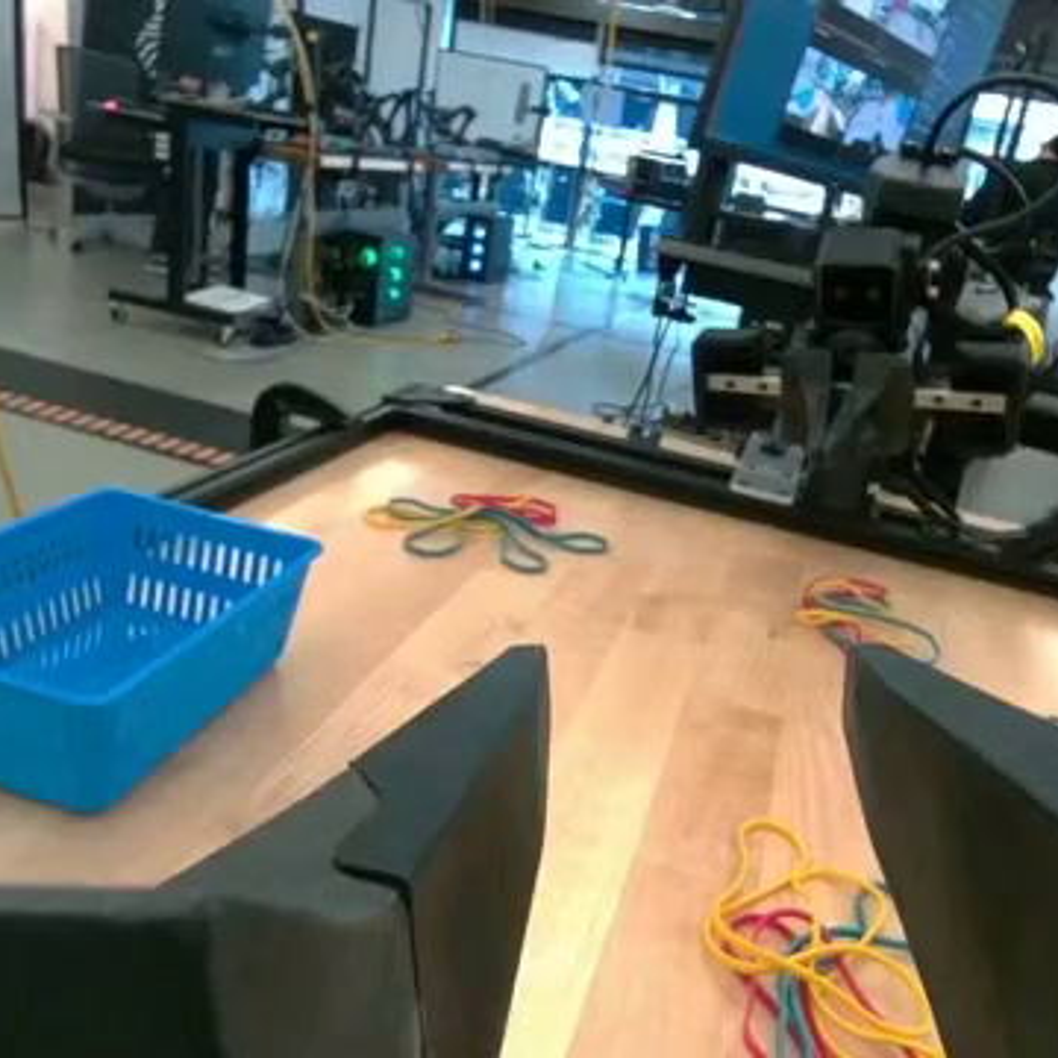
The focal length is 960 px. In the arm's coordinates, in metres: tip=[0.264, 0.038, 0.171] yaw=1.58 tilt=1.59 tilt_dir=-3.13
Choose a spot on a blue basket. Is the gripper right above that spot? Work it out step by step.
Blue basket: at (45, 656)
Going straight down, the gripper lands: below the image
Gap right in the image ≈ -0.223 m
Gap up in the image ≈ 0.259 m
Image right, in the arm's axes = (cos(yaw), sin(yaw)) = (cos(1.58), sin(1.58)) = (-0.009, 1.000)
Image up, in the arm's axes = (-sin(yaw), cos(yaw)) = (-1.000, -0.009)
Move = gap right × image right + gap up × image up = -0.223 × (-0.009, 1.000) + 0.259 × (-1.000, -0.009) = (-0.257, -0.225) m
Goal = tip + move = (0.264, 0.038) + (-0.257, -0.225) = (0.007, -0.187) m
Length of the move = √((-0.257)² + (-0.225)²) = 0.342 m
Lined up (within 0.02 m)? 0.342 ≥ 0.02, so no
